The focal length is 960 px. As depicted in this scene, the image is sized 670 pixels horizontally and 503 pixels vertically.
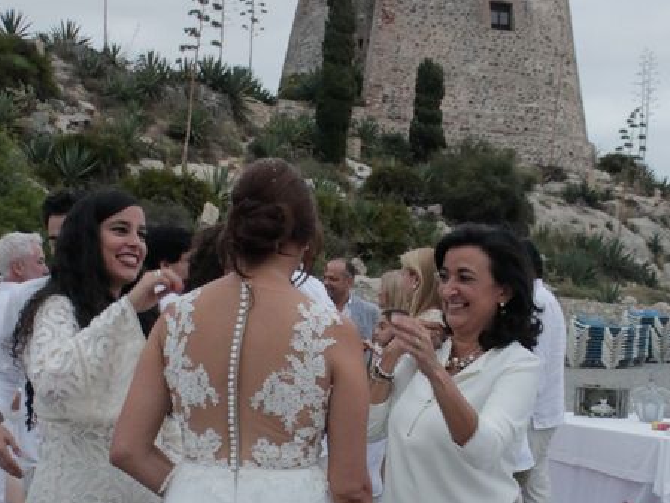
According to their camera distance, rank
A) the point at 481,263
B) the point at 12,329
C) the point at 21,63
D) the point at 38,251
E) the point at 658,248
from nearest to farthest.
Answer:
the point at 481,263
the point at 12,329
the point at 38,251
the point at 21,63
the point at 658,248

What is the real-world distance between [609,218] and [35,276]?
34.7 metres

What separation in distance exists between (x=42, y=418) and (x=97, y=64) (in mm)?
29344

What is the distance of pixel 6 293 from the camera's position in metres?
4.53

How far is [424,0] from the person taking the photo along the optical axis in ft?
126

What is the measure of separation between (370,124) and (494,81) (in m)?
6.60

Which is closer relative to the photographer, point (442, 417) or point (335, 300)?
point (442, 417)

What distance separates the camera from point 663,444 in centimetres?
626

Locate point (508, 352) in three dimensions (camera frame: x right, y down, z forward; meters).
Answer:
(0.53, 0.31, 2.94)

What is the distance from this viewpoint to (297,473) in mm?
2330

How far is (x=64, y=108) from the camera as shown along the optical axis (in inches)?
1078

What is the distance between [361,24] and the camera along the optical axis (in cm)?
3978

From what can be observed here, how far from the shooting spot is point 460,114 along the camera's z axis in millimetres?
38884

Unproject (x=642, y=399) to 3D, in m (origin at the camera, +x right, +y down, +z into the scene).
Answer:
(2.19, 1.05, 6.91)

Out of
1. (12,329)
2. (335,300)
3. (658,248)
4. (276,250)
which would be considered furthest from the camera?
(658,248)

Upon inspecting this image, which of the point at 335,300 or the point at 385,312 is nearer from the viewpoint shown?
the point at 385,312

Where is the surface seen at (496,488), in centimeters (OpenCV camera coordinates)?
(47, 69, 282)

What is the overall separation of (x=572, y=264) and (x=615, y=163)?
16.9 m

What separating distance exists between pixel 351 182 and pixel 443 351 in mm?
27737

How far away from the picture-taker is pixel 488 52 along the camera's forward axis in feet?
129

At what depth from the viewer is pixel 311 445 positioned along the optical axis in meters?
2.37

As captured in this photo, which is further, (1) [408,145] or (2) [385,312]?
(1) [408,145]

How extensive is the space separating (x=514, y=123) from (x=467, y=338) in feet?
123
